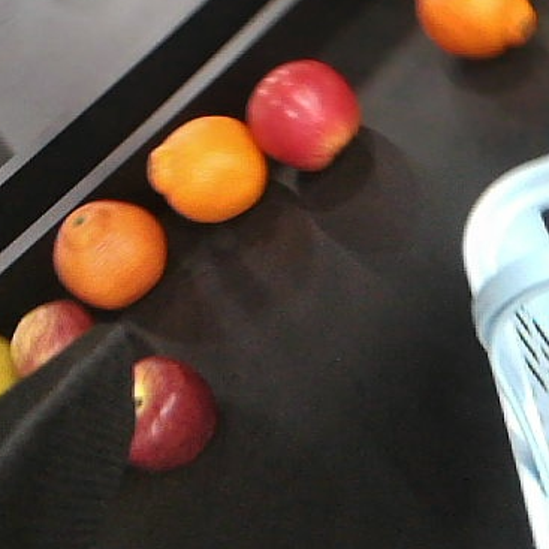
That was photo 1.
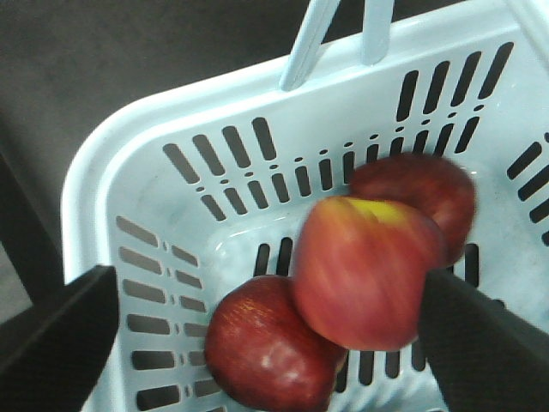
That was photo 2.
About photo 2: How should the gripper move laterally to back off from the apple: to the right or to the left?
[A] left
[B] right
[A] left
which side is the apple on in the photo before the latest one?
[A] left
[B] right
[A] left
